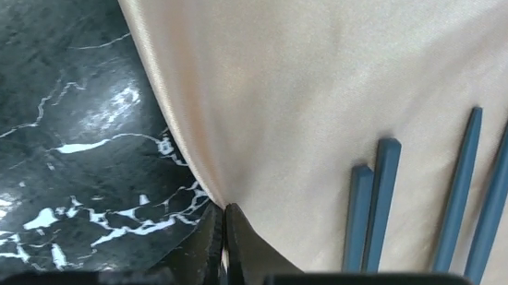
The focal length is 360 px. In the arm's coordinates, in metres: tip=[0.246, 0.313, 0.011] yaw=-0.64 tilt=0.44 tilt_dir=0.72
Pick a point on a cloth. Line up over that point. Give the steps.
Cloth: pixel (292, 52)
Going straight down, the gripper lands at: (222, 207)
Offset right in the picture ≈ 0.024 m
Offset up in the picture ≈ 0.063 m
Picture right, in the arm's axes = (cos(yaw), sin(yaw)) = (cos(-0.64), sin(-0.64)) = (0.802, -0.597)
Picture up, in the arm's axes = (-sin(yaw), cos(yaw)) = (0.597, 0.802)
Move = offset right × picture right + offset up × picture up = 0.024 × (0.802, -0.597) + 0.063 × (0.597, 0.802) = (0.057, 0.036) m
New position = tip + move = (0.246, 0.313) + (0.057, 0.036) = (0.303, 0.349) m
Distance to move = √(0.057² + 0.036²) = 0.067 m
Lined up before moving (within 0.02 m)? 0.067 ≥ 0.02, so no
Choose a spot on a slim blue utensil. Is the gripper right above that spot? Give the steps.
Slim blue utensil: pixel (462, 177)
Going straight down, the gripper lands at: (222, 207)
Offset right in the picture ≈ 0.101 m
Offset up in the picture ≈ 0.009 m
Picture right, in the arm's axes = (cos(yaw), sin(yaw)) = (cos(-0.64), sin(-0.64)) = (0.802, -0.597)
Picture up, in the arm's axes = (-sin(yaw), cos(yaw)) = (0.597, 0.802)
Move = offset right × picture right + offset up × picture up = 0.101 × (0.802, -0.597) + 0.009 × (0.597, 0.802) = (0.086, -0.053) m
New position = tip + move = (0.246, 0.313) + (0.086, -0.053) = (0.332, 0.260) m
Distance to move = √(0.086² + (-0.053)²) = 0.101 m
Lined up (within 0.02 m)? 0.101 ≥ 0.02, so no
